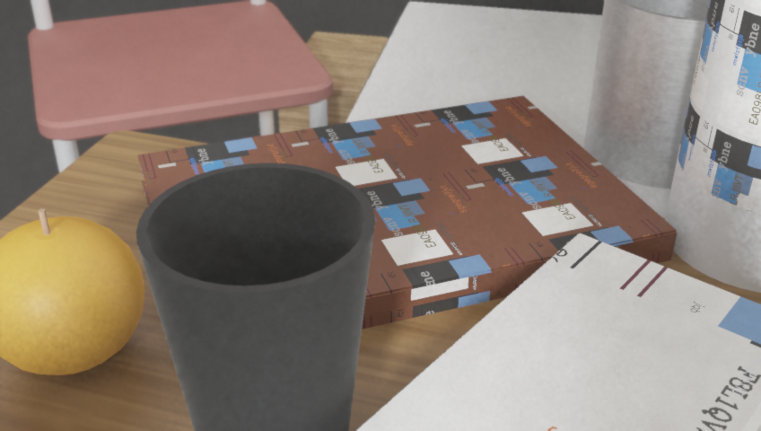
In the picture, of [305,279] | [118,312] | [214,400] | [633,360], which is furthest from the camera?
[118,312]

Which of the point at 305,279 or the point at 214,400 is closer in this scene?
the point at 305,279

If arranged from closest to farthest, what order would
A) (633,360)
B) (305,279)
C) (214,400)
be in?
(305,279) < (214,400) < (633,360)

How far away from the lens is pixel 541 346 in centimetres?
31.7

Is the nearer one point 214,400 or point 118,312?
point 214,400

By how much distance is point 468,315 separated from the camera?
0.394 metres

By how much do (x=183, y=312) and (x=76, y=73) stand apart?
4.116 feet

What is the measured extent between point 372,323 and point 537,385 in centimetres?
10.3

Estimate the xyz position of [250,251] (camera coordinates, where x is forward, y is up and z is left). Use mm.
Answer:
(310, -12, 45)

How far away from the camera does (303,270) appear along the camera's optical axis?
31.2 centimetres

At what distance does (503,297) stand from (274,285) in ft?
0.603

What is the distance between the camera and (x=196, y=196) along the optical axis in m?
0.291

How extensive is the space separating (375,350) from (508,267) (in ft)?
0.233

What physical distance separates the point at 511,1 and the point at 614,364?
0.502 m

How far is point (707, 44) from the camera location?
0.390 meters

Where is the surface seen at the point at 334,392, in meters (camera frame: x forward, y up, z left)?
(0.281, -0.055, 0.014)

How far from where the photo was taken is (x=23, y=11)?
295.5 centimetres

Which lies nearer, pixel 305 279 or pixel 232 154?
pixel 305 279

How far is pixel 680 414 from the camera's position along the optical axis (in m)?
0.289

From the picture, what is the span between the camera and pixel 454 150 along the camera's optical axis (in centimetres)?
48.6

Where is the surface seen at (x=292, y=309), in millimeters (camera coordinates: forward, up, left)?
(248, -26, 24)

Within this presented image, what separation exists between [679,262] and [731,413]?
0.148 metres

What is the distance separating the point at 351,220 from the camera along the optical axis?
0.287 m
